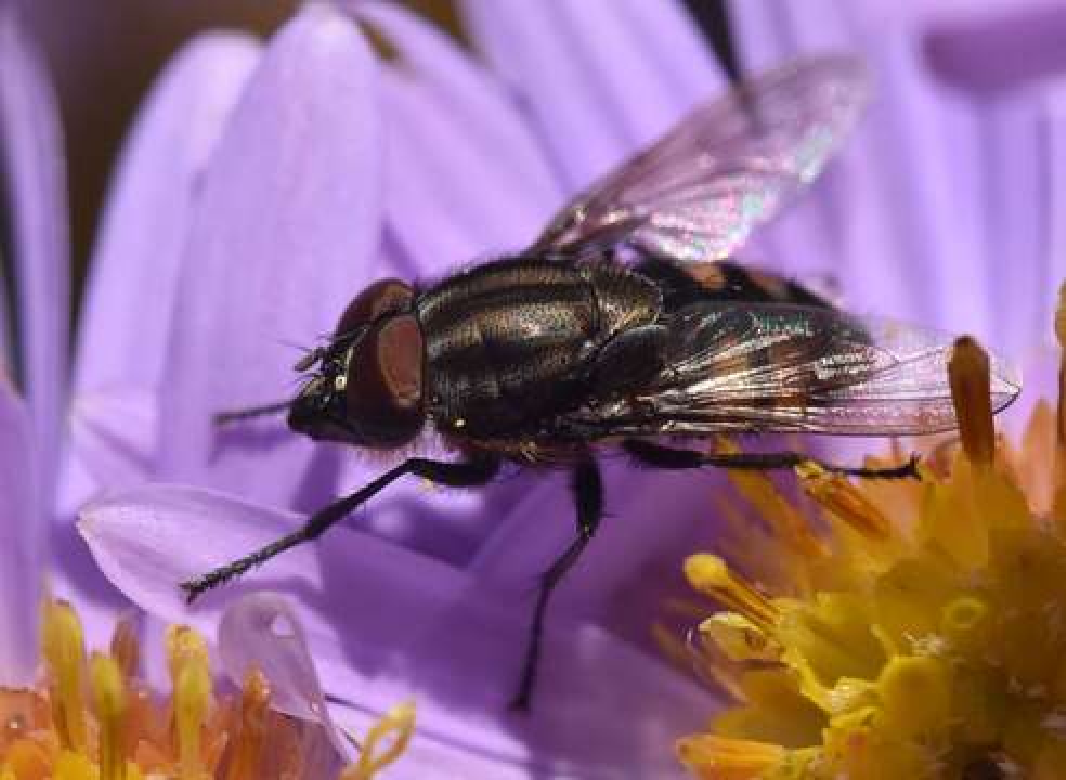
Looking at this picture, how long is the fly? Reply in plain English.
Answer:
It comes to about 1.2 cm.
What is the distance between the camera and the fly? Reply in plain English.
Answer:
It's roughly 4.5 cm from the lens.
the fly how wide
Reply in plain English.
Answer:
Approximately 0.4 cm.
